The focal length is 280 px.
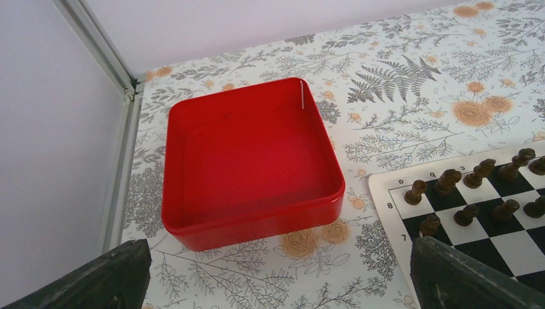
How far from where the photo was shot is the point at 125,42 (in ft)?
1.600

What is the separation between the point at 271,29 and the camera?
0.518 meters

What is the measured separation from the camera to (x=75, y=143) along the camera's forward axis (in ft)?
1.216

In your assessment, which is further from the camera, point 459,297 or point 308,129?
point 308,129

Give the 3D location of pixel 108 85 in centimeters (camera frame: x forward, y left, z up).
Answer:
(49.1, 29.4, 12.2)

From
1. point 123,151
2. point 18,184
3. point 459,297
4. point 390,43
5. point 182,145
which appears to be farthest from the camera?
point 390,43

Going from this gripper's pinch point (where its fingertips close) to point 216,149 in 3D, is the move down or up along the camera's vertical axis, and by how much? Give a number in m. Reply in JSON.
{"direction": "up", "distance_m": 0.041}

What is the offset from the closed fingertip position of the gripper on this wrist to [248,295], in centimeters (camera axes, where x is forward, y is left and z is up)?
(17.7, 2.7, -10.5)

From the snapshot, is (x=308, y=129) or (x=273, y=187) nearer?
(x=273, y=187)

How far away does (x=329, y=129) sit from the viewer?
15.10 inches

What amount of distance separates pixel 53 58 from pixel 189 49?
0.215 metres

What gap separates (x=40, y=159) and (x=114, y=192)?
0.363 feet

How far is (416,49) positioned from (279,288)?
0.428m

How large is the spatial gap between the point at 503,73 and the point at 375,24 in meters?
0.225

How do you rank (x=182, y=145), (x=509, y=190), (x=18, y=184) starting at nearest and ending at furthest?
(x=18, y=184)
(x=509, y=190)
(x=182, y=145)

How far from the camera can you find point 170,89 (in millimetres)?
478

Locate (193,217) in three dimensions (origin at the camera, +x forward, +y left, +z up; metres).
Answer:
(0.325, 0.094, -0.074)

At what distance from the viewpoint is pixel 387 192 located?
31.7 cm

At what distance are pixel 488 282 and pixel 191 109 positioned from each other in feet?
1.184

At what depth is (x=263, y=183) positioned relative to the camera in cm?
34.0

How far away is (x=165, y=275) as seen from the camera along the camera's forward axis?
0.294 metres

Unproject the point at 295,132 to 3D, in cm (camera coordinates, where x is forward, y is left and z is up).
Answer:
(37.8, -3.0, 2.8)

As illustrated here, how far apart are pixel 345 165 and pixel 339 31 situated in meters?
0.298

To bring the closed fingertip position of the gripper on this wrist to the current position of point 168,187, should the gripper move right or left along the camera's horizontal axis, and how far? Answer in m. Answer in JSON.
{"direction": "left", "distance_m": 0.115}

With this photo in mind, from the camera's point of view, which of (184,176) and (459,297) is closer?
(459,297)

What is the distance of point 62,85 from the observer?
14.70 inches

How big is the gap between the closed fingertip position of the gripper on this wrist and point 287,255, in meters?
0.208
